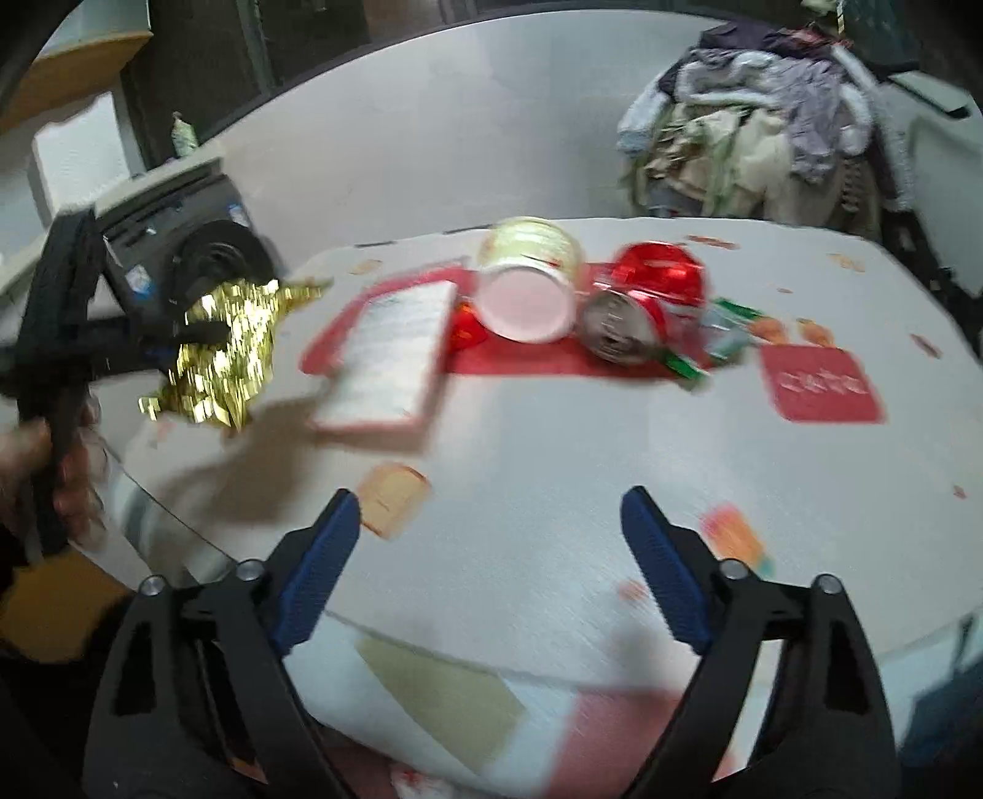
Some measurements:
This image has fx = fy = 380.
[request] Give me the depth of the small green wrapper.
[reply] 21.4 centimeters
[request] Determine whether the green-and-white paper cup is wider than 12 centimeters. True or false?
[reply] False
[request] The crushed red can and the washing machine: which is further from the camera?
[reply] The washing machine
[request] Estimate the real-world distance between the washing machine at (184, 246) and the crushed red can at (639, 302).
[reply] 115.3 centimeters
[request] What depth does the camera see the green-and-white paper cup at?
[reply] 24.2 centimeters
